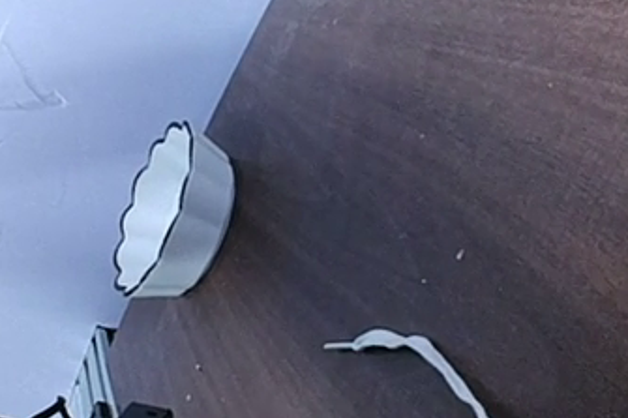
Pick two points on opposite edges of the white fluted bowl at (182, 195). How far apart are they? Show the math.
Actual span ≈ 12.2 cm
Opposite edges: (150, 296), (203, 136)
Span in the image = √((203 − 150)² + (296 − 136)²) = 169 px
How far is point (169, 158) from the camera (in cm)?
49.9
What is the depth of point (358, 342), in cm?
28.7
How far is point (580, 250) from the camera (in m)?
0.209
